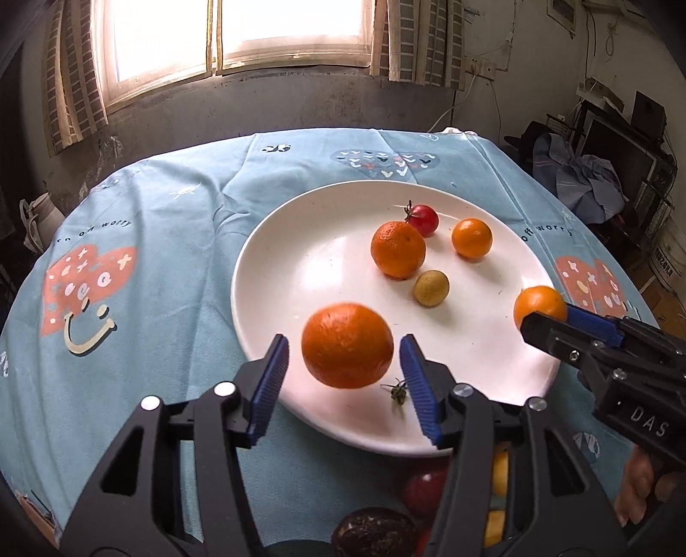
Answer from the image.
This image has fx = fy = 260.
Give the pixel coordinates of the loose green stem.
(399,392)
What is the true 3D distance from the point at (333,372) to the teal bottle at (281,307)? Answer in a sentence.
I don't see the teal bottle anywhere in the frame.
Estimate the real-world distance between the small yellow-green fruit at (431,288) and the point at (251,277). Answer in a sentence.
The real-world distance between the small yellow-green fruit at (431,288) and the point at (251,277) is approximately 5.1 in.
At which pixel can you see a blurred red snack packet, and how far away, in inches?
I don't see any blurred red snack packet in this image.
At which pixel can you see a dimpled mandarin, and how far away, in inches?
(398,249), 7.7 in
